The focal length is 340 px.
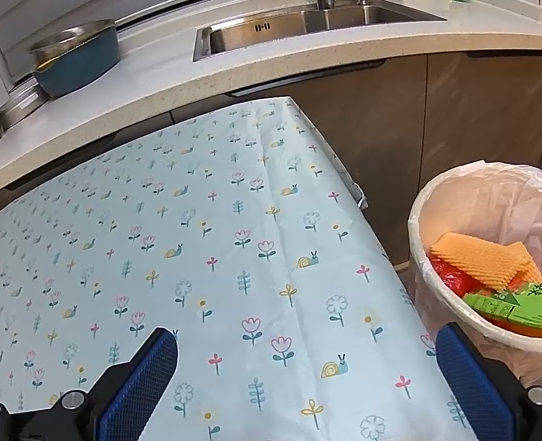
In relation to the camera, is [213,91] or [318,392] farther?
[213,91]

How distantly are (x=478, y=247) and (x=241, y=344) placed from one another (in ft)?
0.973

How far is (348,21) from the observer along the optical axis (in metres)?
0.880

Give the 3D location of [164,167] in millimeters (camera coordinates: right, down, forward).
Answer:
(-152, -74, 456)

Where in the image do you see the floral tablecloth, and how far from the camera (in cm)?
(216, 292), 28.2 cm

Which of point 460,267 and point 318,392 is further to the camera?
point 460,267

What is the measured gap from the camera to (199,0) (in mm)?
918

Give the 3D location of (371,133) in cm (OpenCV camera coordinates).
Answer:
(21.0, -18.6, 67.1)

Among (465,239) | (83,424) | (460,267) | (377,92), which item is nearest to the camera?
(83,424)

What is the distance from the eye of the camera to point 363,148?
69.2cm

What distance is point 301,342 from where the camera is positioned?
233mm

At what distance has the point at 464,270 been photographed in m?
0.340

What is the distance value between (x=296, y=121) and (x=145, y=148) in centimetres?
25.0

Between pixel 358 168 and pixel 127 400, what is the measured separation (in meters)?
0.712

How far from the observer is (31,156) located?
0.523 m

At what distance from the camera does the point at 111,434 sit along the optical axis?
0.064 meters

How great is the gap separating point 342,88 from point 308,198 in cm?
34.9

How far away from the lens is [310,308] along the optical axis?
0.825 feet
